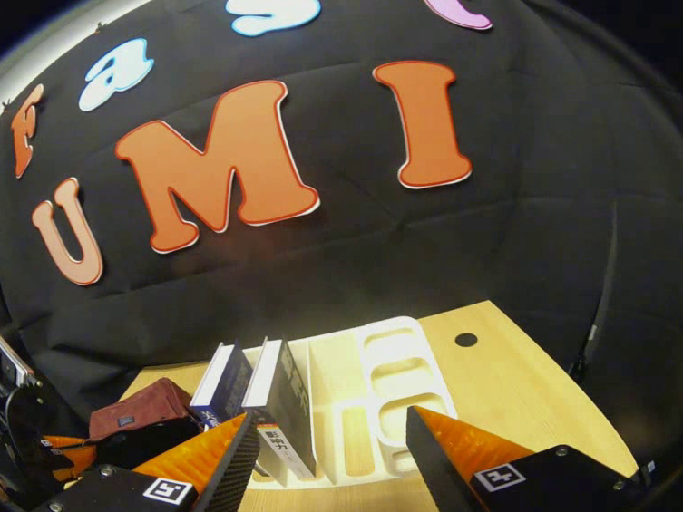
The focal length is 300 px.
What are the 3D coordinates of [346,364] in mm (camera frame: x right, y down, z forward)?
(12, 214, 475)

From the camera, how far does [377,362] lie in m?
0.39

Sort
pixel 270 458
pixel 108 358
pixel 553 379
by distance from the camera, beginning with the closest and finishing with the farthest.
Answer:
1. pixel 270 458
2. pixel 553 379
3. pixel 108 358

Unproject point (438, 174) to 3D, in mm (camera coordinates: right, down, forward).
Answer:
(185, -179, 515)

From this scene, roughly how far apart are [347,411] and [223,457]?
1.483 ft

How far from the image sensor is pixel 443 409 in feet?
0.97

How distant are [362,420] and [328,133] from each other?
0.57 m

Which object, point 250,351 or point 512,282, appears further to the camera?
point 512,282

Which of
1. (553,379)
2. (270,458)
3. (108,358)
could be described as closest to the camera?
(270,458)

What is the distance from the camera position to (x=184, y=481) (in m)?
0.06

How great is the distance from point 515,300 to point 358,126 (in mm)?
629

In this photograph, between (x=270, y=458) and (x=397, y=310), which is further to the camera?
(x=397, y=310)

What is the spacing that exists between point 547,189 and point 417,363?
1.760ft

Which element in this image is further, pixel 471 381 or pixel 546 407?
pixel 471 381

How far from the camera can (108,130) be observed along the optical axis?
38.4cm

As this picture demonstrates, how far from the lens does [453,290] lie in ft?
2.25

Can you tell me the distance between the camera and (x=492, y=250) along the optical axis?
2.056 ft

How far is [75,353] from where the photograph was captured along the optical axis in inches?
21.70

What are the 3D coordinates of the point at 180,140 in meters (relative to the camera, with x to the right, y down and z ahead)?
(-0.276, -0.243, 0.425)

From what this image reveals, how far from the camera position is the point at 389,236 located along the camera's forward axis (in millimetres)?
577

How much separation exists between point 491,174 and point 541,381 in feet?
1.56

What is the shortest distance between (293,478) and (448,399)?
29.1 cm

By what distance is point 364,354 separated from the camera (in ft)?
1.33
